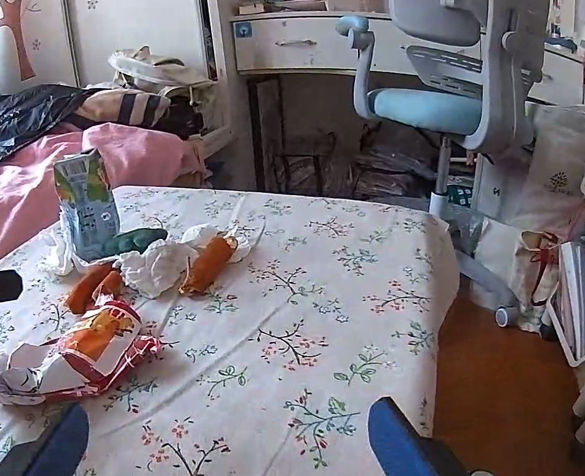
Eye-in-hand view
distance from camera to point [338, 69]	1148 mm
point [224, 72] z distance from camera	1152 mm
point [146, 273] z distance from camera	319 mm
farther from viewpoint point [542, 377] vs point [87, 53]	point [87, 53]
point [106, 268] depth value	336 mm
